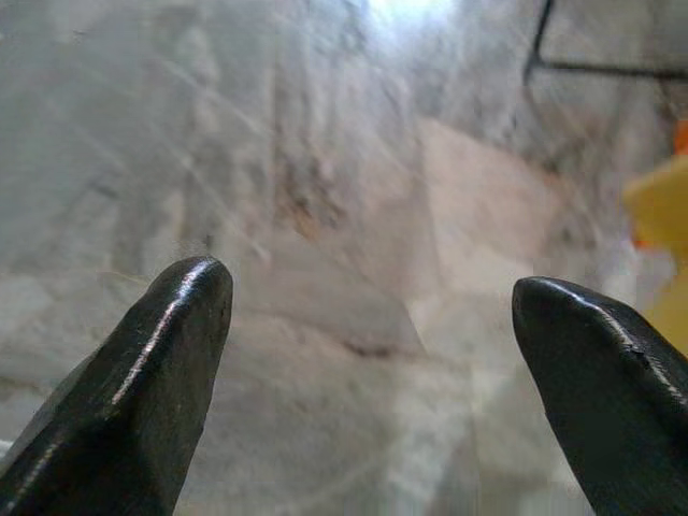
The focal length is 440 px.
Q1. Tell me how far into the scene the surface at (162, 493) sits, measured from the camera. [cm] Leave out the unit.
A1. 6.7

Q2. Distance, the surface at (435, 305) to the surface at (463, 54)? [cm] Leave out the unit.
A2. 59.8

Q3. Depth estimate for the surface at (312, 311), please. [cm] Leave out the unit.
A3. 75.1

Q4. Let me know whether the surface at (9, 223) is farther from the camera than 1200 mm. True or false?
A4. False.

